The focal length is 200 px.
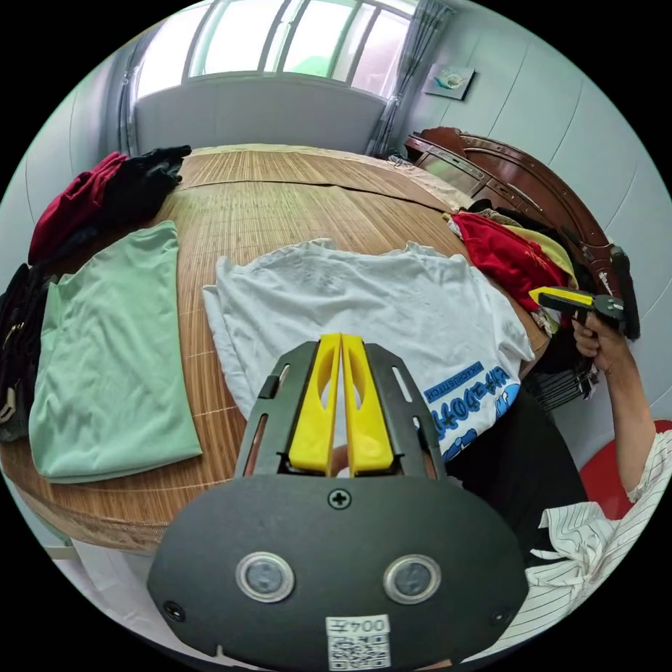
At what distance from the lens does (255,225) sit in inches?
16.89

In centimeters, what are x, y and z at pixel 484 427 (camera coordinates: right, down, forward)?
(24.2, 14.7, 25.9)

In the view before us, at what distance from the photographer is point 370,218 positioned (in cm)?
59.0

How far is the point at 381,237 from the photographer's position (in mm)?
531

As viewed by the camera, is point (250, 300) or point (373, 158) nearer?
point (250, 300)

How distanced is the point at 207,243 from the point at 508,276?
924mm

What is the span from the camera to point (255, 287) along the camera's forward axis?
29.7 centimetres

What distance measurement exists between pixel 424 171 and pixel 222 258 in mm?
2158

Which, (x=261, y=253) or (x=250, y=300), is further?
(x=261, y=253)

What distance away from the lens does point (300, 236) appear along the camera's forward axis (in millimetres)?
441

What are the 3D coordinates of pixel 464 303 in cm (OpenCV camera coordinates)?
(31.1, -8.0, 43.7)

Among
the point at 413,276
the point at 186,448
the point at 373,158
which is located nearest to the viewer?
the point at 186,448

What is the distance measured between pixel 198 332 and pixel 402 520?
1.018 ft

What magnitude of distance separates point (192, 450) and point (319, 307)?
0.254 metres

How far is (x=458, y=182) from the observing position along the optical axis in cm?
129.5

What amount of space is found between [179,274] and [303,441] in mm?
397

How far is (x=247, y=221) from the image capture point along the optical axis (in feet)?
1.424

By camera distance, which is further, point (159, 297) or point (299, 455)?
point (159, 297)

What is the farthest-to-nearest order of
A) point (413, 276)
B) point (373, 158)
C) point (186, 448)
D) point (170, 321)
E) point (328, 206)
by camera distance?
point (373, 158) → point (328, 206) → point (413, 276) → point (170, 321) → point (186, 448)

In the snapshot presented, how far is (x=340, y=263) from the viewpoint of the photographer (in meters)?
0.376

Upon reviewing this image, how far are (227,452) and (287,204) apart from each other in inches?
24.31

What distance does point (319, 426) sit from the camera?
0.071 m

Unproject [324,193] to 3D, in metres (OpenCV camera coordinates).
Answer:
(-0.041, -0.509, 0.633)
